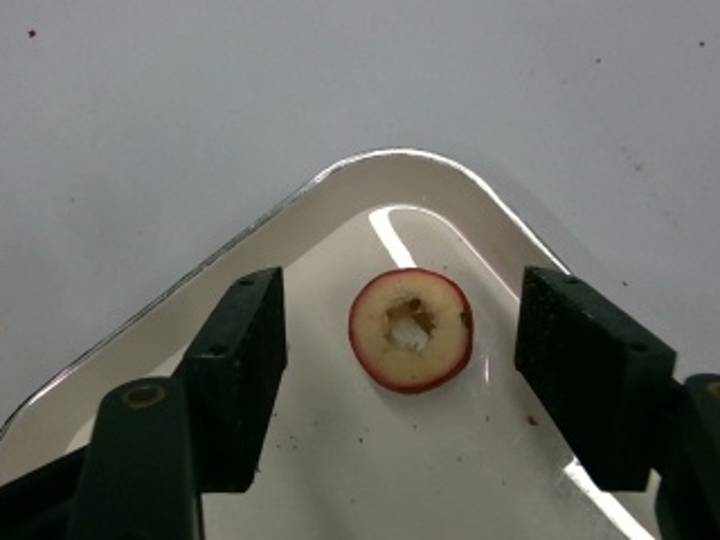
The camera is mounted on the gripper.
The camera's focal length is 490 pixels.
[INFO] the tray at (379, 181) distance from viewpoint (centimeters): 13.0
[INFO] depth excess of point (5, 239) over point (93, 392) (centimeters): 2.4
[INFO] 3D distance between the tray at (379, 181) and point (93, 392) (centimeters): 9.6
[INFO] point (316, 185) z distance from camera (centimeters): 12.4
[INFO] point (73, 403) camera distance (centimeters): 13.0
[INFO] sensor-to-point (642, 52) distance (centimeters): 13.9
[INFO] distance from point (316, 185) to point (73, 403) (centimeters): 8.7
[INFO] point (716, 82) observed depth (centimeters): 13.4
